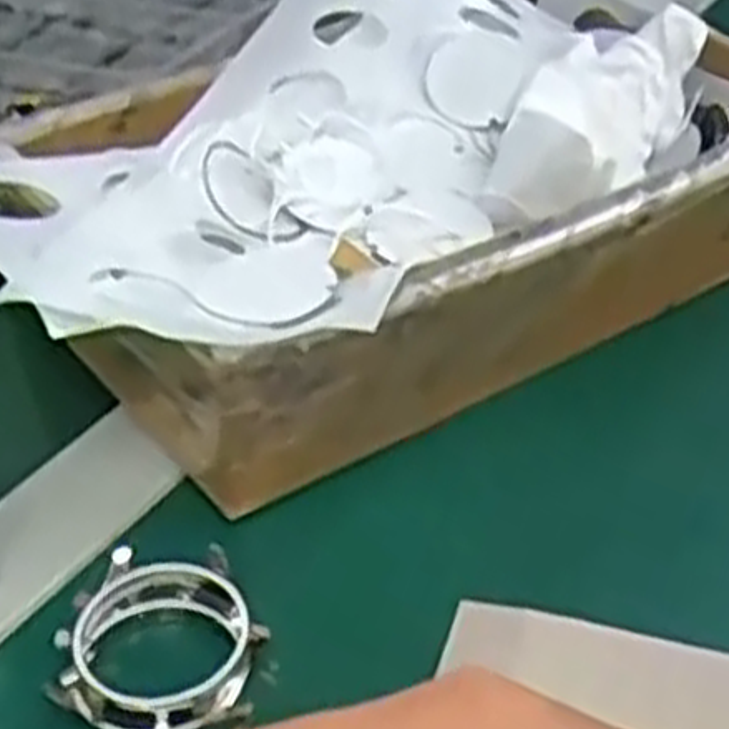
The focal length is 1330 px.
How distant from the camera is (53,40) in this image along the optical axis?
694 mm

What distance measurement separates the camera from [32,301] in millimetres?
366

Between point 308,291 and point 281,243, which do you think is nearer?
point 308,291

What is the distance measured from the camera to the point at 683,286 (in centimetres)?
47.3

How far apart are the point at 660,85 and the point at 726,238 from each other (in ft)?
0.20

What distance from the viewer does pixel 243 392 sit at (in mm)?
369

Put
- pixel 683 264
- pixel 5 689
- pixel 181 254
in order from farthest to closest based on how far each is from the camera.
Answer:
1. pixel 683 264
2. pixel 181 254
3. pixel 5 689

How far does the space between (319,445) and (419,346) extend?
41 millimetres

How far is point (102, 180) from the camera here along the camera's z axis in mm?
456

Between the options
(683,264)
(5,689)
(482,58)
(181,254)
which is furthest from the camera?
(482,58)

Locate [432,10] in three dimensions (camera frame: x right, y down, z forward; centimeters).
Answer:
(2.8, -14.4, 54.1)

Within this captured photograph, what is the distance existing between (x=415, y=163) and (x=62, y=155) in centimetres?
12.4

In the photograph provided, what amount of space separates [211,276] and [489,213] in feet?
0.32

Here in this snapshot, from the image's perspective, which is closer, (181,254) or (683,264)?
(181,254)

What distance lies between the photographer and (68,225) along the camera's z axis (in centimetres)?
41.8

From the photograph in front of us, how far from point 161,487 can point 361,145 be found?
0.14 m

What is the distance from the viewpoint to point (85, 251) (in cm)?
39.8

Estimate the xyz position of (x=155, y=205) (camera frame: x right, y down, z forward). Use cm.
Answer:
(-6.7, -5.1, 42.8)

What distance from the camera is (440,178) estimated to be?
1.535 feet

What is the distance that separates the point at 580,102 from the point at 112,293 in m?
0.18

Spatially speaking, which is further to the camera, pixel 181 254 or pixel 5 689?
pixel 181 254

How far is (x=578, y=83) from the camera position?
1.537ft

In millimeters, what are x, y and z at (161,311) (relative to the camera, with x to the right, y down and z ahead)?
(-57, -15, 373)
